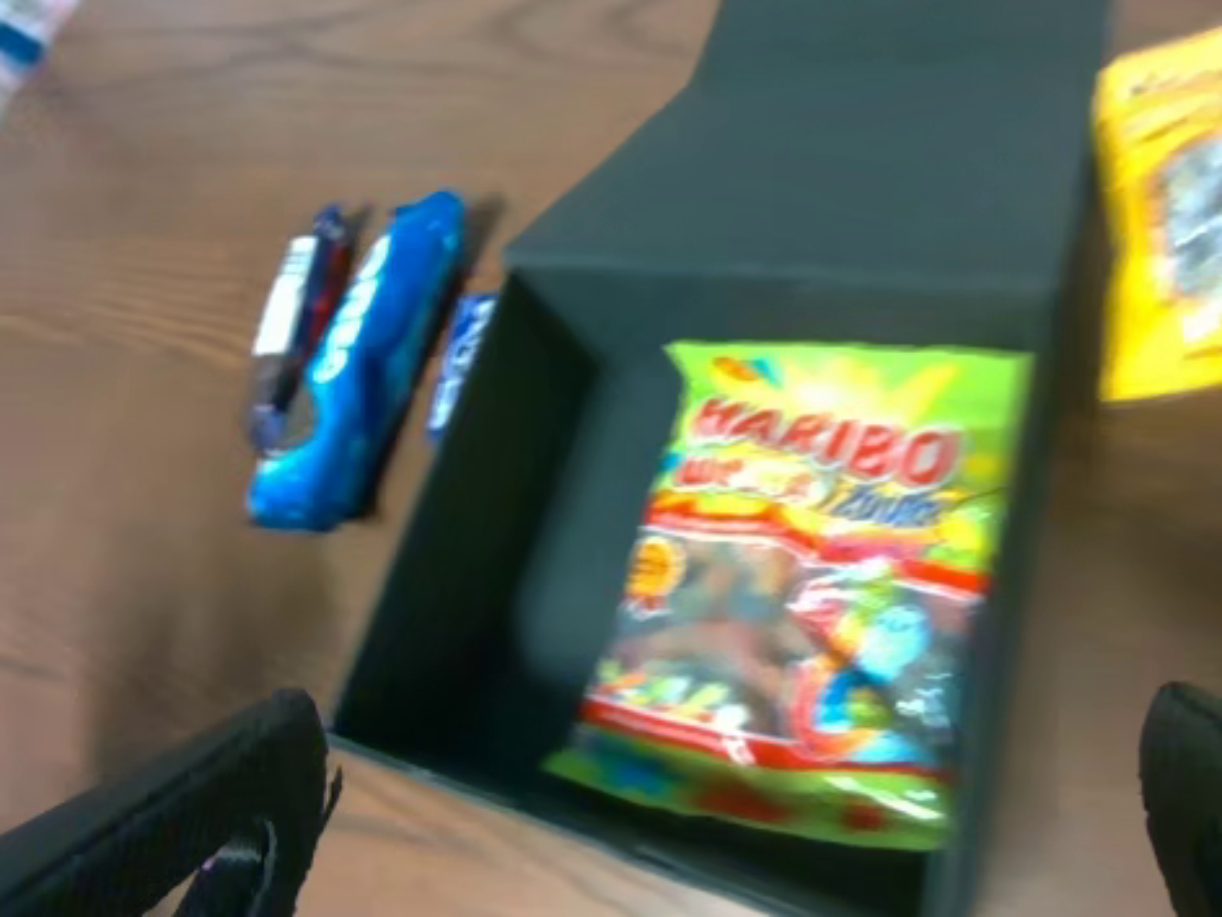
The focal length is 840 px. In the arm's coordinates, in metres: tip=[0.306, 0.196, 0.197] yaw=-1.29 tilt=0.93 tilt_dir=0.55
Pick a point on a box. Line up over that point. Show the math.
Box: pixel (840, 200)
Spot straight below the gripper: (923, 817)
Gap right in the picture ≈ -0.005 m
Gap up in the picture ≈ 0.206 m
Picture right, in the arm's axes = (cos(yaw), sin(yaw)) = (cos(-1.29), sin(-1.29)) = (0.277, -0.961)
Picture up, in the arm's axes = (-sin(yaw), cos(yaw)) = (0.961, 0.277)
Move = gap right × picture right + gap up × picture up = -0.005 × (0.277, -0.961) + 0.206 × (0.961, 0.277) = (0.197, 0.062) m
Target = tip + move = (0.306, 0.196) + (0.197, 0.062) = (0.503, 0.258) m
Length of the move = √(0.197² + 0.062²) = 0.207 m
Lined up to begin with (within 0.02 m)? 0.207 ≥ 0.02, so no
